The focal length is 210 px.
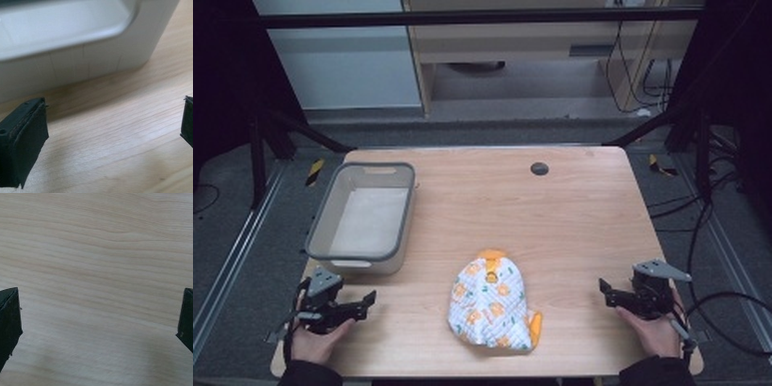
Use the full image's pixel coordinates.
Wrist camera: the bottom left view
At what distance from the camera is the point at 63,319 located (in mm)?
128

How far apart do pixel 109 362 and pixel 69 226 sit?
116 mm

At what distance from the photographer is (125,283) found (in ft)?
0.47

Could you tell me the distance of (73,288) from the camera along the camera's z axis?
0.462 ft

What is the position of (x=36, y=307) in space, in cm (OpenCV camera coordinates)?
(-4.0, 1.2, 13.3)

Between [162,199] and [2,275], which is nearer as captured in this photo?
[2,275]

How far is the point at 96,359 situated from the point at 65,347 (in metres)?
0.02

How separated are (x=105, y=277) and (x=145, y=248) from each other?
4.2 cm

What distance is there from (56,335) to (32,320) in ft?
0.06

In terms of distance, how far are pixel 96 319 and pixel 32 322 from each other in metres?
0.04

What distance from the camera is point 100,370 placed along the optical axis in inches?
4.45

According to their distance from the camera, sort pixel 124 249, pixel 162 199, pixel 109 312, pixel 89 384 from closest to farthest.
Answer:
pixel 89 384
pixel 109 312
pixel 124 249
pixel 162 199

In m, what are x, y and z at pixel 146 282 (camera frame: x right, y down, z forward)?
(0.034, -0.005, 0.144)

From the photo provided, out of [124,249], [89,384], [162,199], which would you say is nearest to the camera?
[89,384]

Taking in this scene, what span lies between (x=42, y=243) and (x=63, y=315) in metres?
0.07

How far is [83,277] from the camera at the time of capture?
0.478 feet

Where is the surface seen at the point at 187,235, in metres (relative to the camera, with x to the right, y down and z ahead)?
(0.073, -0.043, 0.169)

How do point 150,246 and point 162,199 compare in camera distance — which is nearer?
point 150,246

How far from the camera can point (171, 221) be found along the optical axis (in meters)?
0.18

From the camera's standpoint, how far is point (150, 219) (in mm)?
179

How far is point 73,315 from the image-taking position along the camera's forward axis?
13.0cm

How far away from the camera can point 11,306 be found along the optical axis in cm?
8.3

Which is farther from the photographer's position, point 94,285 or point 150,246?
point 150,246
